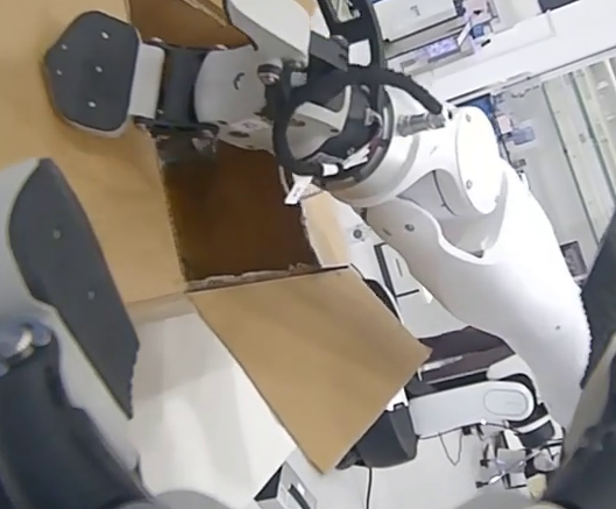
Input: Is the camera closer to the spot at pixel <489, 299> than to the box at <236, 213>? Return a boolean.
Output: true
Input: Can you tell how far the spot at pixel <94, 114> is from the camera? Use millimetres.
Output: 263 millimetres
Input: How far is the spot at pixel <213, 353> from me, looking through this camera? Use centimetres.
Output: 62.0 centimetres
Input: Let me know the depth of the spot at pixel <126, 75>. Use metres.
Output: 0.268 metres
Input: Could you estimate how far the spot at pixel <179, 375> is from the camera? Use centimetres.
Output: 55.9 centimetres
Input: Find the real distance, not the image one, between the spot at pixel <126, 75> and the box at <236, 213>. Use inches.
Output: 9.6 inches
